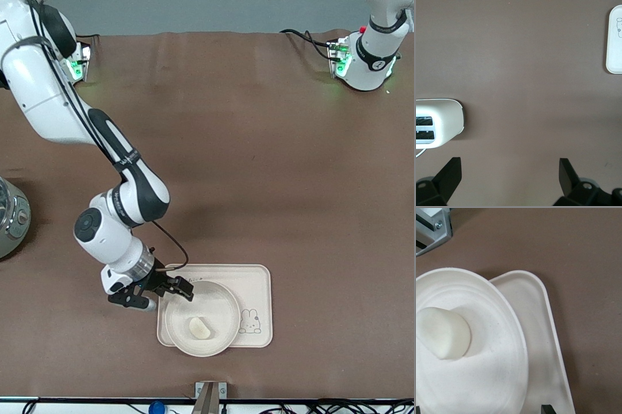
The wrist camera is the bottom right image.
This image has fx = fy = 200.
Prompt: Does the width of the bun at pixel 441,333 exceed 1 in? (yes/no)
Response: yes

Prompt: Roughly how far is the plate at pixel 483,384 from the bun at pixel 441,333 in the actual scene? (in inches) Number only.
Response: 3.0

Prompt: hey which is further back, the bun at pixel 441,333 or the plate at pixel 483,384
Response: plate

